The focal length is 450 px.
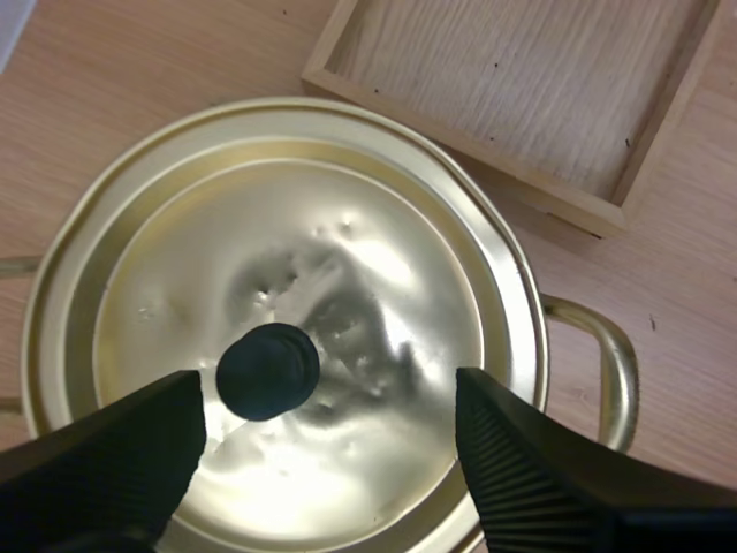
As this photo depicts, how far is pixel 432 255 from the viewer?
138mm

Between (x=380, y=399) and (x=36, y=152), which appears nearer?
(x=380, y=399)

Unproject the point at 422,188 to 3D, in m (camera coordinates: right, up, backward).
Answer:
(0.013, 0.025, -0.131)

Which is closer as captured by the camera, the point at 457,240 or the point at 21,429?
the point at 457,240

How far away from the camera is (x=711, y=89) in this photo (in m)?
0.202

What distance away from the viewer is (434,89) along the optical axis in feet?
0.638

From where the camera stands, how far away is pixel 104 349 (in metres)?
0.141

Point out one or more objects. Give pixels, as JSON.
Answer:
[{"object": "black knob", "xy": [267, 371]}]

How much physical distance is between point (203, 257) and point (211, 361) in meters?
0.033

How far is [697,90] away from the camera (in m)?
0.202

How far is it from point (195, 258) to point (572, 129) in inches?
6.43

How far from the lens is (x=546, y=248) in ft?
0.664

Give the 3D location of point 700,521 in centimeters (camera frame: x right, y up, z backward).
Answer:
(3.7, -2.9, -5.1)

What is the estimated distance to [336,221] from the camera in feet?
0.456

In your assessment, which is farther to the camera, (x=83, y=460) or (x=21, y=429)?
(x=21, y=429)

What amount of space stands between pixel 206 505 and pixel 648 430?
7.38 inches

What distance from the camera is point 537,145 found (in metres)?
0.194

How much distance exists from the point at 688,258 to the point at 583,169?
65 mm
